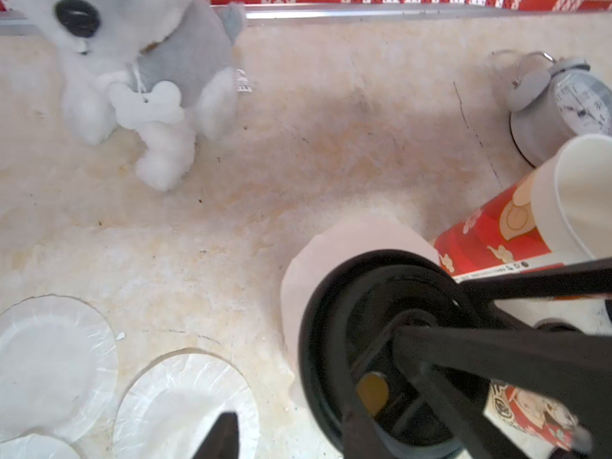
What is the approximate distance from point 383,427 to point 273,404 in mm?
186

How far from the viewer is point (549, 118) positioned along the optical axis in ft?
1.30

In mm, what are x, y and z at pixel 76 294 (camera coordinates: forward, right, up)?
(274, -207, -55)

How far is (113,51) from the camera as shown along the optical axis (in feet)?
0.61

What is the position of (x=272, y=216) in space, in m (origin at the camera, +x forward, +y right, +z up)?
(0.336, -0.036, 0.012)

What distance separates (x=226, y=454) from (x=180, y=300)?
0.24 metres

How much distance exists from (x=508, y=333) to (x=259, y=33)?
0.41 m

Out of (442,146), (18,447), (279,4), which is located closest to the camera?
(18,447)

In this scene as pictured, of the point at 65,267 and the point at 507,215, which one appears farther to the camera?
the point at 65,267

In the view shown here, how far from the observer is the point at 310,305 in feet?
0.45

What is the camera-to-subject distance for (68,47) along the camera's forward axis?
7.09 inches

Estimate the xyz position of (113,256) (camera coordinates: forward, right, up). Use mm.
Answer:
(290, -182, -24)

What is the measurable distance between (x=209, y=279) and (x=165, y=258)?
47mm

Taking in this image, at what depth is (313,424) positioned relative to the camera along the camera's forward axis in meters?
0.28

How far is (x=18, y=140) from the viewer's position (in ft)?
1.00

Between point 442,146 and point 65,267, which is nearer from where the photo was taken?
point 65,267

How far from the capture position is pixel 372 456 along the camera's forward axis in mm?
73

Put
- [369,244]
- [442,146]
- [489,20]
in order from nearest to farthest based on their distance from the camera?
1. [369,244]
2. [442,146]
3. [489,20]

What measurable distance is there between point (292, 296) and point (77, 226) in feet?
0.84

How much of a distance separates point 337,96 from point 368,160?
0.08m

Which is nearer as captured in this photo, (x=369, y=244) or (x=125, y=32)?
(x=369, y=244)

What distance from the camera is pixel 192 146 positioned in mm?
307

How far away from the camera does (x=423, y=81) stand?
1.427 ft
